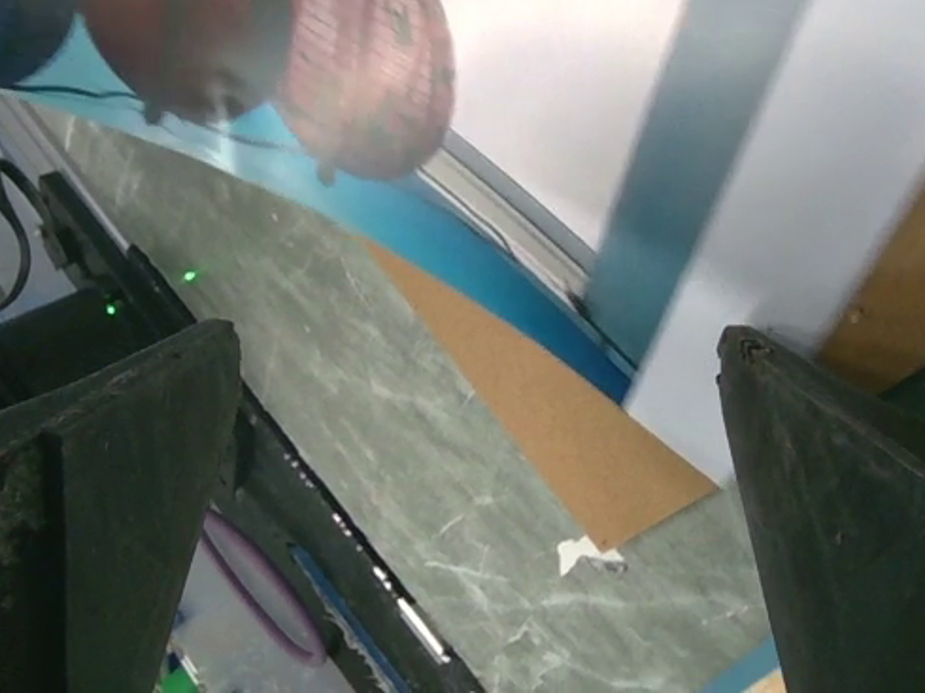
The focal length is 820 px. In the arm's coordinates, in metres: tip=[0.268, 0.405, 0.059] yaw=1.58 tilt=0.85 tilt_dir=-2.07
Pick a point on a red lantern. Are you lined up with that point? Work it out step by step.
Red lantern: pixel (367, 87)
Where the gripper would land if lowered vertically: (603, 267)
Gap right in the picture ≈ -0.063 m
Gap up in the picture ≈ 0.028 m
Picture right, in the arm's axes = (cos(yaw), sin(yaw)) = (cos(1.58), sin(1.58)) = (-0.009, 1.000)
Picture up, in the arm's axes = (-sin(yaw), cos(yaw)) = (-1.000, -0.009)
Move = gap right × picture right + gap up × picture up = -0.063 × (-0.009, 1.000) + 0.028 × (-1.000, -0.009) = (-0.027, -0.063) m
Target = tip + move = (0.268, 0.405) + (-0.027, -0.063) = (0.241, 0.342) m
Length of the move = √((-0.027)² + (-0.063)²) = 0.069 m
Lined up (within 0.02 m)? 0.069 ≥ 0.02, so no
